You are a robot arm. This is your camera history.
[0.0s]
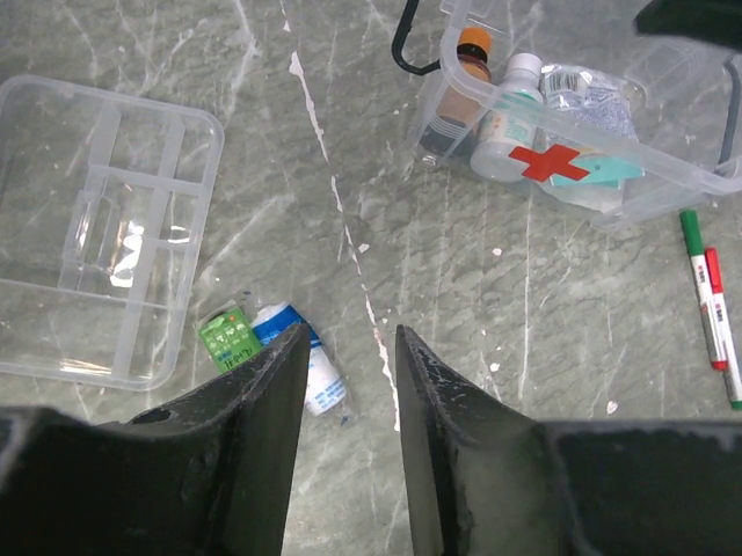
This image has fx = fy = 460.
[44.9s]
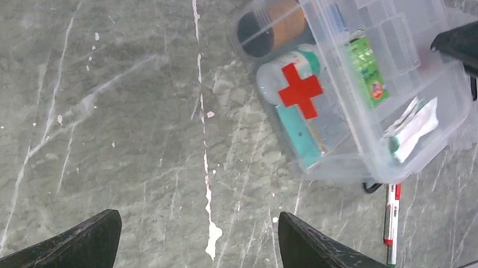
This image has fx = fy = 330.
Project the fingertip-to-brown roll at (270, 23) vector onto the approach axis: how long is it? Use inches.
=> 9.0
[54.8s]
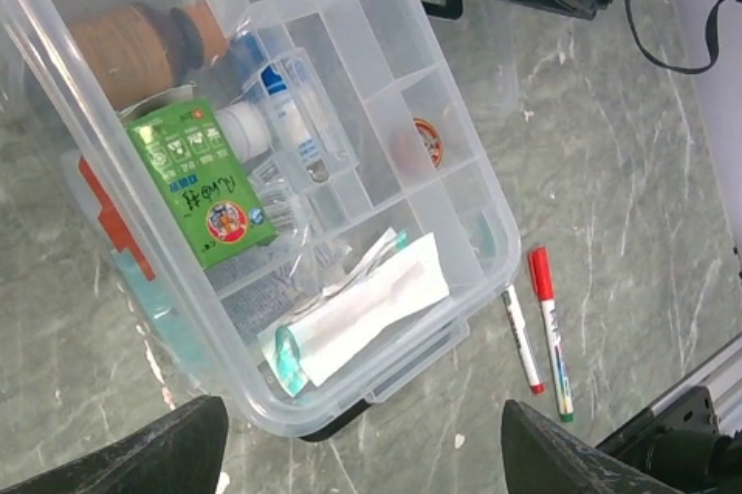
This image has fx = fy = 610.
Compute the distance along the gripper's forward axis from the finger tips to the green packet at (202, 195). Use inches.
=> 3.7
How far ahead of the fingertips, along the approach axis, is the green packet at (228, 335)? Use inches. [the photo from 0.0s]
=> 3.6
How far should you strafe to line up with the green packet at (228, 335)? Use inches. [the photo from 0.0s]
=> 4.0 to the left
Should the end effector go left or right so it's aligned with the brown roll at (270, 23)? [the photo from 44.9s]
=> right
